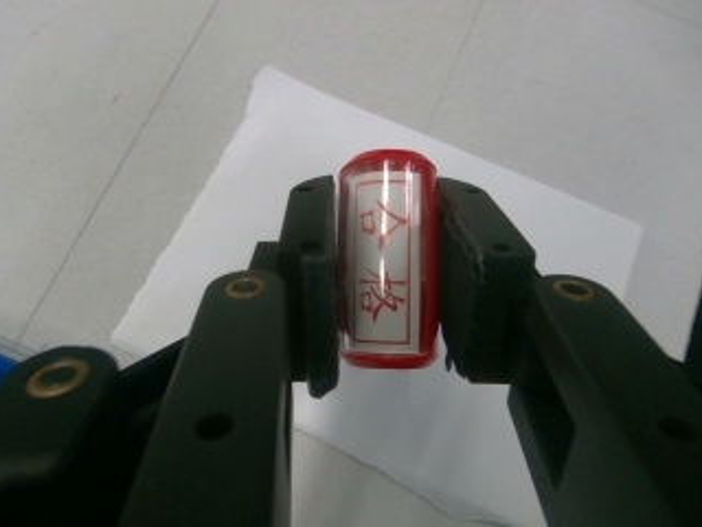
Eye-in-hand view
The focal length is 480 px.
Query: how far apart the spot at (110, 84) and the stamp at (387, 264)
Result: 5.2 inches
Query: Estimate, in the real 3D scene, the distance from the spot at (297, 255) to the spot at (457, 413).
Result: 3.6 inches
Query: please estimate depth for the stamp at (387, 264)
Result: 4.0 inches
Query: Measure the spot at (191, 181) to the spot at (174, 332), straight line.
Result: 2.0 inches
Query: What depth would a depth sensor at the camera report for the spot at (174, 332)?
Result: 5.9 inches
